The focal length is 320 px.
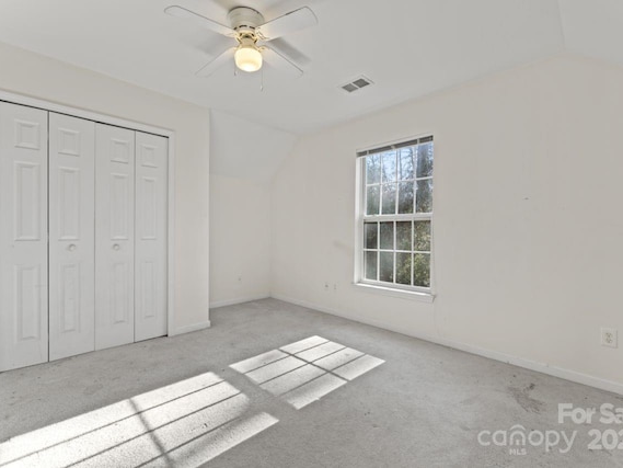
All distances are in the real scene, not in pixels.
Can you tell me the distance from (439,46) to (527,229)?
1.62 m

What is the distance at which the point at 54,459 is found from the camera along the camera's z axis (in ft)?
5.22

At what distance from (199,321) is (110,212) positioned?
4.81 ft

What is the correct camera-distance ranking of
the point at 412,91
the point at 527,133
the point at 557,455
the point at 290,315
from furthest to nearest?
the point at 290,315, the point at 412,91, the point at 527,133, the point at 557,455

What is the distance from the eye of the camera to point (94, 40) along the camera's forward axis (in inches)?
94.9

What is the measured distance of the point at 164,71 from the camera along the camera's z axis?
2841mm

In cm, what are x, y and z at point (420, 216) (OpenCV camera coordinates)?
(117, -19, 335)

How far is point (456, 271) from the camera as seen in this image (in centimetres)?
302

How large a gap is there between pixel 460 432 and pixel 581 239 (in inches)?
66.8

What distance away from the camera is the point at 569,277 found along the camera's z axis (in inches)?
93.5

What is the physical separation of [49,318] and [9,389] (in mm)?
601

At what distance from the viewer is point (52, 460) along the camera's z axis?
62.4 inches

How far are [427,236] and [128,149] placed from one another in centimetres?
310

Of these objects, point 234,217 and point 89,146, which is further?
point 234,217

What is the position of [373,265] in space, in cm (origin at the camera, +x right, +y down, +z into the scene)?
(77, 39, 387)

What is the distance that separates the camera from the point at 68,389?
2.27 m

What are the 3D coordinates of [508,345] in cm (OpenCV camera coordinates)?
(170, 96, 268)

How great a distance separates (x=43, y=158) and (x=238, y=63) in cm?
185

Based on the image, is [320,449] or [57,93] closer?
[320,449]

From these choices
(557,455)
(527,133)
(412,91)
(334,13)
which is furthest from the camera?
(412,91)

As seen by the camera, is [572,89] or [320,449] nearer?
[320,449]

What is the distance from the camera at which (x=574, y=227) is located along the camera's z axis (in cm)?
236

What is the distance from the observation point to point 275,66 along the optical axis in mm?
2696
